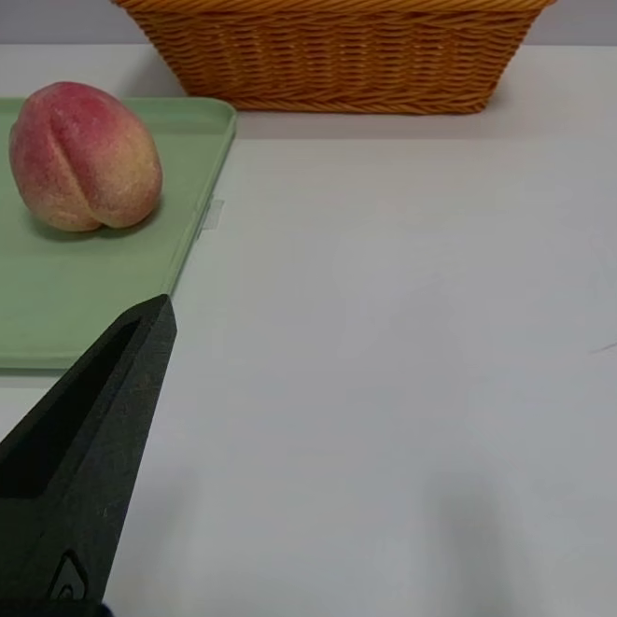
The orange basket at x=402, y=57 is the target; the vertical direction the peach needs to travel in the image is up.
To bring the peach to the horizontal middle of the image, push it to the right.
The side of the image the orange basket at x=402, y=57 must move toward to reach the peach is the left.
